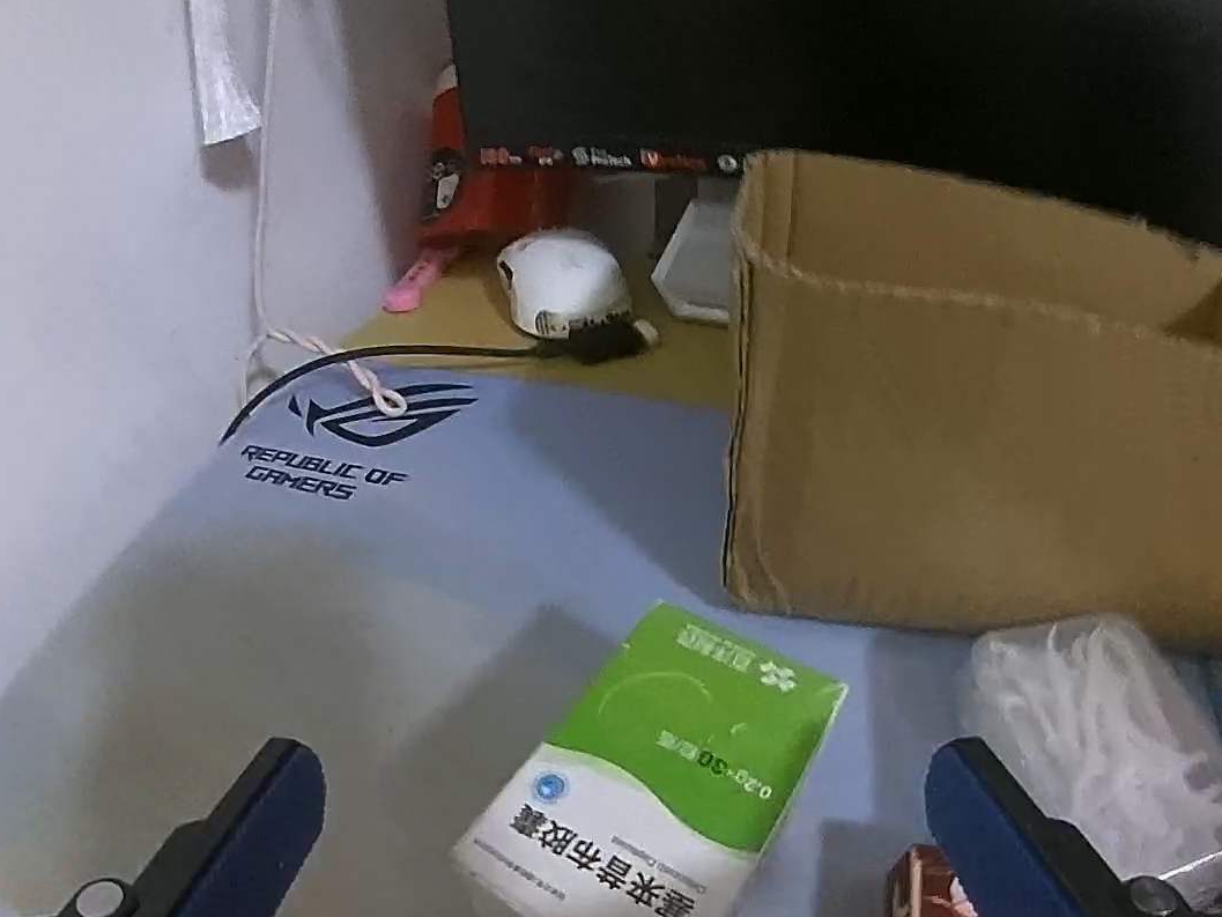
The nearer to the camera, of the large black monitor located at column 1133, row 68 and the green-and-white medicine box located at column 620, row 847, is the green-and-white medicine box.
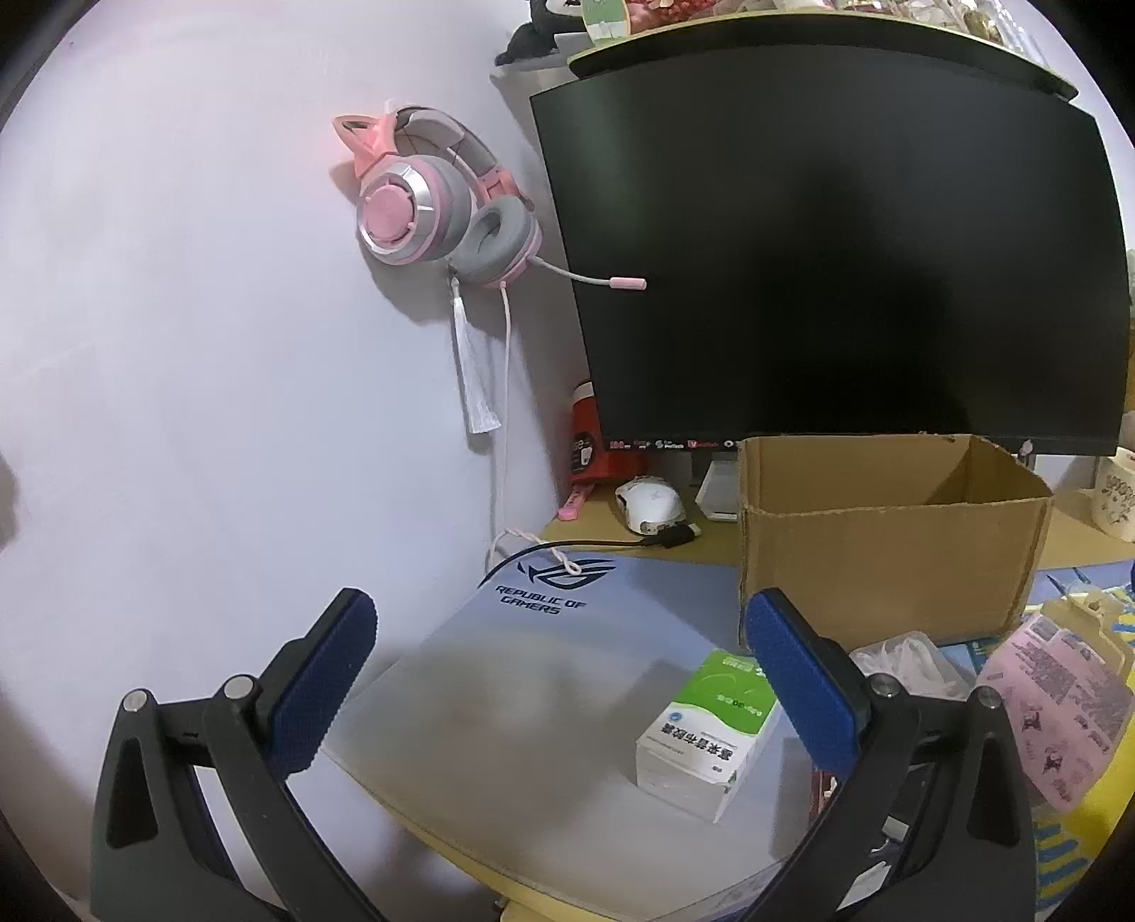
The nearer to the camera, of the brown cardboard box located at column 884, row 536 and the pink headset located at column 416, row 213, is the brown cardboard box.
